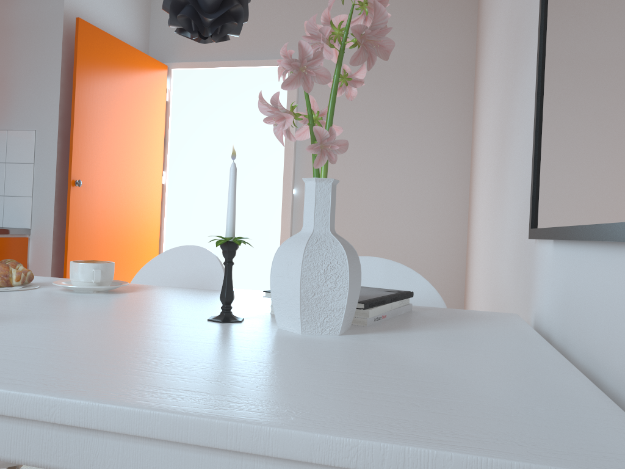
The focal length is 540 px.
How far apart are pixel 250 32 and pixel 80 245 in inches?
71.3

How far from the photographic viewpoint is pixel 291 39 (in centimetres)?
361

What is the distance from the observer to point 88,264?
3.82 feet

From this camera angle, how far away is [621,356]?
61 centimetres

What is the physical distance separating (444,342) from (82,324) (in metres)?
0.54

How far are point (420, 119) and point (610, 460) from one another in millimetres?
3175

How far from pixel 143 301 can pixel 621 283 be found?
0.82 meters

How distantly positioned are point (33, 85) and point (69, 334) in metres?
2.73

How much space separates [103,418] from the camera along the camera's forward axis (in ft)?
1.53

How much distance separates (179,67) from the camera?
3.78 m

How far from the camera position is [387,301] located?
100 centimetres

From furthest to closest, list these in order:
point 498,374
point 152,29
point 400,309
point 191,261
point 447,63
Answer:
point 152,29 → point 447,63 → point 191,261 → point 400,309 → point 498,374

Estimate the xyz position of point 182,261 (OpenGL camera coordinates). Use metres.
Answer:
(-0.33, -0.10, -1.56)

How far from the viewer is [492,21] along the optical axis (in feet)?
7.71

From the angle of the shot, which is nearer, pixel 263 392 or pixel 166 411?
pixel 166 411

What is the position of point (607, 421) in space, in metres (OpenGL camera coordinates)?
(0.28, -0.17, -0.48)

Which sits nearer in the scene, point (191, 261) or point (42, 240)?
point (191, 261)

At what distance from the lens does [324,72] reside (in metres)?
0.80

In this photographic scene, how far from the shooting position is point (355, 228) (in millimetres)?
3495

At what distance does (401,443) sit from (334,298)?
1.33 feet

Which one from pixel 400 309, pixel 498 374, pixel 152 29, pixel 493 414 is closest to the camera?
pixel 493 414

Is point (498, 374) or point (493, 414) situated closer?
point (493, 414)

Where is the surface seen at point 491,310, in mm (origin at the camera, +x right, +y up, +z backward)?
(676, -284, -1872)
